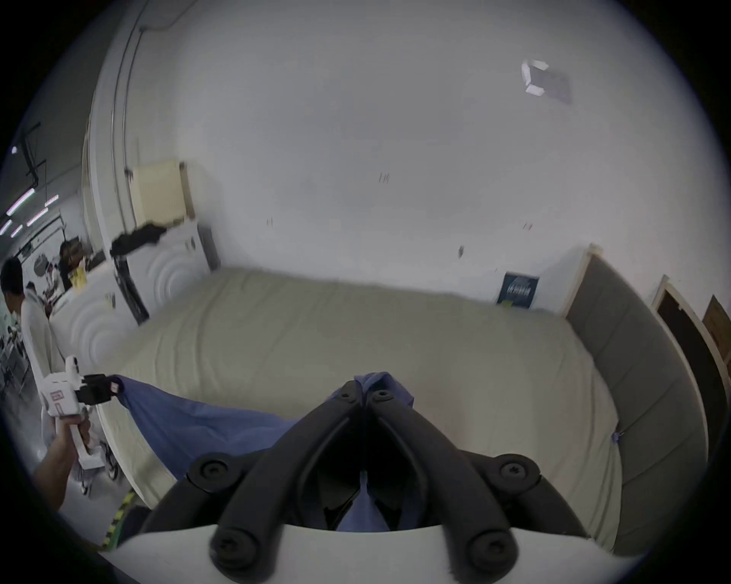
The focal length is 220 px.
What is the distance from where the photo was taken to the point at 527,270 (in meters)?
0.786

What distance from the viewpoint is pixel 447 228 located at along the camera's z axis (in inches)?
32.55

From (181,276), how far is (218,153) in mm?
803

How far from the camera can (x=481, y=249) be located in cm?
82.1

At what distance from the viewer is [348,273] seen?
1.087m

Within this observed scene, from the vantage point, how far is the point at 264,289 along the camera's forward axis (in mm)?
982

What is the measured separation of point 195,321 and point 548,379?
53.03 inches

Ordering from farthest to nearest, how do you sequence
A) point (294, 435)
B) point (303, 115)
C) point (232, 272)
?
point (232, 272) → point (303, 115) → point (294, 435)

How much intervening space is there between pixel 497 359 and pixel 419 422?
2.165 ft

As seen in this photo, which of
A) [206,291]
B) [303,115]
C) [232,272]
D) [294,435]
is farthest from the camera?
[232,272]

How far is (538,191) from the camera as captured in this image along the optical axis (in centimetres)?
61.1

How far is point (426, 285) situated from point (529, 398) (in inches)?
26.05

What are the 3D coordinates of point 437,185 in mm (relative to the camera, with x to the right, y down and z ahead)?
(281, -417, 750)

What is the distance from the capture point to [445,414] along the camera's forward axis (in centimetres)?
45.2

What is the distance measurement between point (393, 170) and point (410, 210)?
18.1cm

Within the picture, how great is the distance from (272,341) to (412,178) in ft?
2.636

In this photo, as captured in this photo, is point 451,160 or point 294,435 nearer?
point 294,435

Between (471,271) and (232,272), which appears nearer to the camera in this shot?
(471,271)

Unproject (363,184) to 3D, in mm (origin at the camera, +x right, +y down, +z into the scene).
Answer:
(-8, -451, 837)

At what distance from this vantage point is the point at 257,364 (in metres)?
0.600

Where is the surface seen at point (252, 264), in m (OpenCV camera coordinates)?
(-0.734, -0.181, 1.279)

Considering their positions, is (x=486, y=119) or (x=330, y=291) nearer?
(x=486, y=119)

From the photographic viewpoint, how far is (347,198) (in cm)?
88.9
